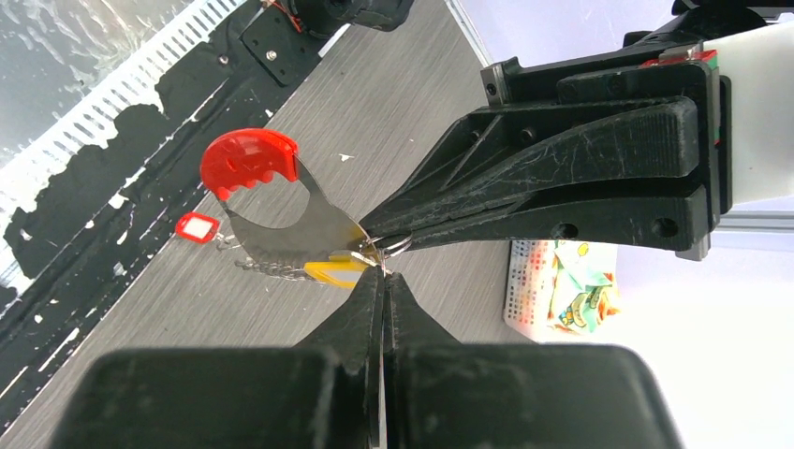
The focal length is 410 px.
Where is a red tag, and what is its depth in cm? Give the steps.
Position in the image: (197, 226)
Edge pixels: (179, 221), (215, 233)
Apparent span = √((215 - 179)² + (233 - 221)²) = 38 px
Physical span ≈ 3.6 cm
Distance from the camera = focal length · physical span / apparent span = 410 · 3.6 / 38 = 38.8 cm
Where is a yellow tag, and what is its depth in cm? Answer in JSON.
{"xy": [337, 271], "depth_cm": 17.6}
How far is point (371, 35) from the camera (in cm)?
54.5
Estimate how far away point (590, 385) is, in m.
0.033
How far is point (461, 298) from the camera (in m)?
0.683
